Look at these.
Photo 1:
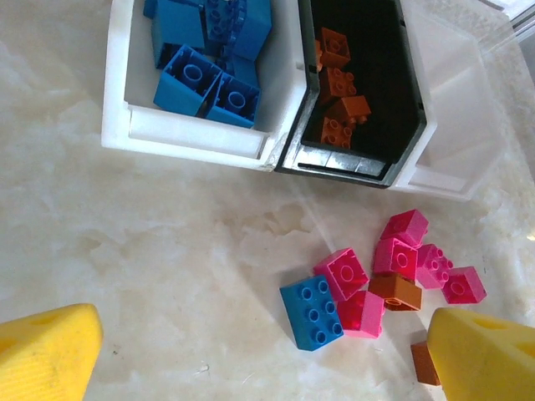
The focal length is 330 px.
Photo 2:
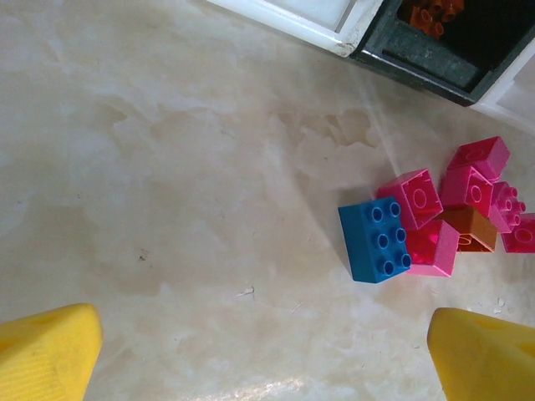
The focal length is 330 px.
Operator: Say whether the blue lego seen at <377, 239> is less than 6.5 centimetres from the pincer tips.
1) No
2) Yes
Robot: 1
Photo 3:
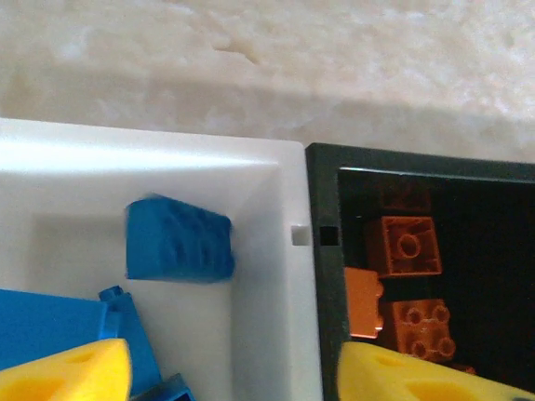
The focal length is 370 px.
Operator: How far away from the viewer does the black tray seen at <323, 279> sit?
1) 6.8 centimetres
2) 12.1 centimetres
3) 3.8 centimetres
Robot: 2
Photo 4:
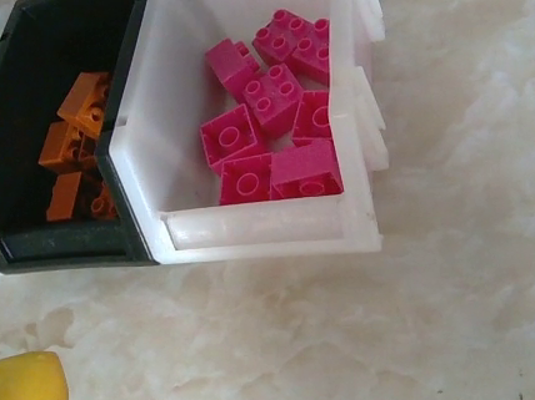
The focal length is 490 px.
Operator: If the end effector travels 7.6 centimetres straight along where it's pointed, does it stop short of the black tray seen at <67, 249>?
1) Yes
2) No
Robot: 1
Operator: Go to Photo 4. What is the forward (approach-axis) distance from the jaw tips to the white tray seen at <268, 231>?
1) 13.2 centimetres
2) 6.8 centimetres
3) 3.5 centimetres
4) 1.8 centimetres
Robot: 1
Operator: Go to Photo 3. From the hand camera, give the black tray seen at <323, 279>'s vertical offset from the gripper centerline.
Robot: Up: 0.3 centimetres.
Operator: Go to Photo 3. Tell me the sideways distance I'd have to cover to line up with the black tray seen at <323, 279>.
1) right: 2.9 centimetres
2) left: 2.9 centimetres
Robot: 1
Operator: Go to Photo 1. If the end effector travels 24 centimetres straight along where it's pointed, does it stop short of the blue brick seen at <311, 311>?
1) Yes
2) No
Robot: 2
